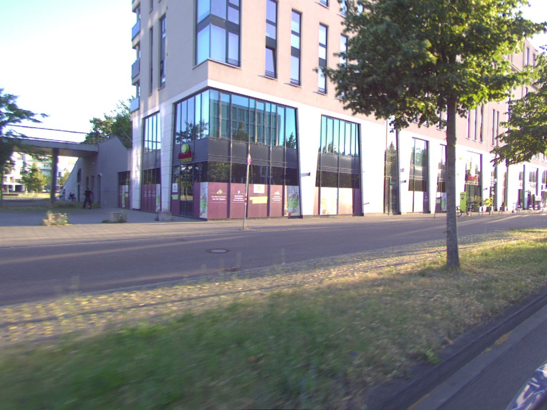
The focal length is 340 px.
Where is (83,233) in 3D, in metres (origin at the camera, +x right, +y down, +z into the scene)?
(-6.71, 0.97, 12.06)

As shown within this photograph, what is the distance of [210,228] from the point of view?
1446 centimetres

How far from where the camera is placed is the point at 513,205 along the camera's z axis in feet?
158

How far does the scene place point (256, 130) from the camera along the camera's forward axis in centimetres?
1965

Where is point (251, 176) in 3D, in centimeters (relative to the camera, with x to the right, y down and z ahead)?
(-125, -157, 1950)

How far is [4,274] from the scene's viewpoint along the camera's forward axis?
6.64 m

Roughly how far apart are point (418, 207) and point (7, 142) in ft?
116

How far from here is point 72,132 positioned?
3479 cm

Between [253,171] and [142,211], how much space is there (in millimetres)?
10635

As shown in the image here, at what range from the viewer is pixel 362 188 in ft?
85.7

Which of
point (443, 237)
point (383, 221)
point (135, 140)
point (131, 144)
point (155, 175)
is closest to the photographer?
point (443, 237)

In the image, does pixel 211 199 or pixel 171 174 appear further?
pixel 171 174

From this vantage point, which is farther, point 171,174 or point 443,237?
point 171,174

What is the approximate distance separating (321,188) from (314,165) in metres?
1.75

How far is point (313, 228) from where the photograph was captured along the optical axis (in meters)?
15.8

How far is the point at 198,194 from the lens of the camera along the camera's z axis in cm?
1861

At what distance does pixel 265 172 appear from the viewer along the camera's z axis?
20029 mm

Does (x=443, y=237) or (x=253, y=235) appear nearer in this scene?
(x=253, y=235)

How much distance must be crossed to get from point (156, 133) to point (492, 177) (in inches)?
1613

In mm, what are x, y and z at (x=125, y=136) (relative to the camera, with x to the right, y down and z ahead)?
(-12933, -5826, 29774)

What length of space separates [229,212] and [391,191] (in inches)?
634

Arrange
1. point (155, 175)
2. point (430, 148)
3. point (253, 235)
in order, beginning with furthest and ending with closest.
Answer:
point (430, 148), point (155, 175), point (253, 235)

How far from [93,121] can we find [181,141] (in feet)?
129
